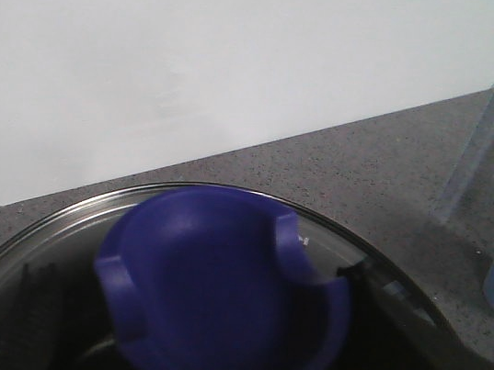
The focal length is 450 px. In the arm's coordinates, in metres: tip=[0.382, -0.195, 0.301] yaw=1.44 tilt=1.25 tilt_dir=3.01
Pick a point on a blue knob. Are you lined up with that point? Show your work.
Blue knob: at (218, 296)
Going straight down, the gripper lands at: (198, 296)
Offset right in the picture: about 0.004 m
Offset up in the picture: about -0.003 m
Picture right, in the arm's axes = (cos(yaw), sin(yaw)) = (cos(1.44), sin(1.44)) = (0.130, 0.991)
Picture up, in the arm's axes = (-sin(yaw), cos(yaw)) = (-0.991, 0.130)
Move = offset right * picture right + offset up * picture up = 0.004 * (0.130, 0.991) + (-0.003) * (-0.991, 0.130) = (0.003, 0.004) m
Goal = tip + move = (0.382, -0.195) + (0.003, 0.004) = (0.385, -0.191) m
Length of the move = sqrt(0.003^2 + 0.004^2) = 0.005 m
Lined up (within 0.02 m)? 0.005 < 0.02, so yes
